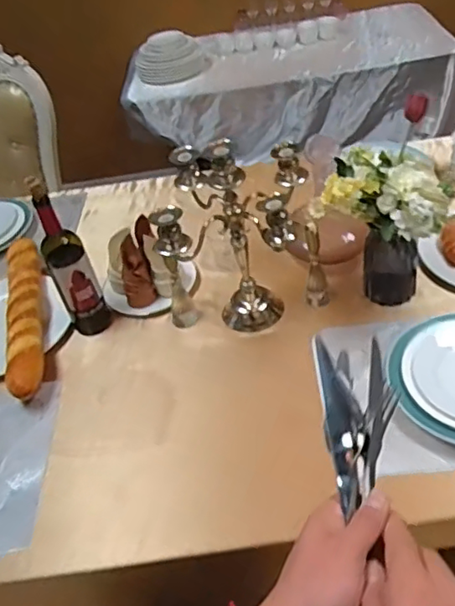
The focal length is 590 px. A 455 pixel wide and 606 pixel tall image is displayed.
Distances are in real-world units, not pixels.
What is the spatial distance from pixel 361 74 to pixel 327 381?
6.250 ft

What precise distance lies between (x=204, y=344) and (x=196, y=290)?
0.161m

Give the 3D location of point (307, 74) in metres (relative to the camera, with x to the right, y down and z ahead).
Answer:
(0.294, -0.838, 2.075)

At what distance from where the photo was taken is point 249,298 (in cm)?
115.6

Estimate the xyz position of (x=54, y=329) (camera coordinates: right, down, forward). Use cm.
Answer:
(-34.4, 5.1, 121.5)

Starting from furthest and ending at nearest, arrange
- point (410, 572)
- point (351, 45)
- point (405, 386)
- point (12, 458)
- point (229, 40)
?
point (229, 40) > point (351, 45) > point (12, 458) > point (405, 386) > point (410, 572)

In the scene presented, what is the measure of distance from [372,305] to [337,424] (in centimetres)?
68.7

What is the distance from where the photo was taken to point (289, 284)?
3.917 ft

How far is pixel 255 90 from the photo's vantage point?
6.927ft

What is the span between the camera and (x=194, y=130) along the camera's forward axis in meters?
2.230

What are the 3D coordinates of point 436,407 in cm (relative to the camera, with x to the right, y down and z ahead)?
(32.0, 15.9, 89.3)

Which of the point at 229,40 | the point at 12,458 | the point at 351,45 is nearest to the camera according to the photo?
the point at 12,458

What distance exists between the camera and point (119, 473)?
3.138ft

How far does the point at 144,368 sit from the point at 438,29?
1895 millimetres

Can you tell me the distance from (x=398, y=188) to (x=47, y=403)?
0.723m

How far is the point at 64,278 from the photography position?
3.597 ft

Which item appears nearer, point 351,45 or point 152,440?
point 152,440

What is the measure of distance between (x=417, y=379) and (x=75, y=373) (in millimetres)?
625

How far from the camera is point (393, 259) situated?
1.048 metres

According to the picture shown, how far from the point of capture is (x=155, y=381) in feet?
3.555

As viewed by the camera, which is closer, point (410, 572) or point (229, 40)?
point (410, 572)

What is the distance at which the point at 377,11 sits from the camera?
2.498 metres
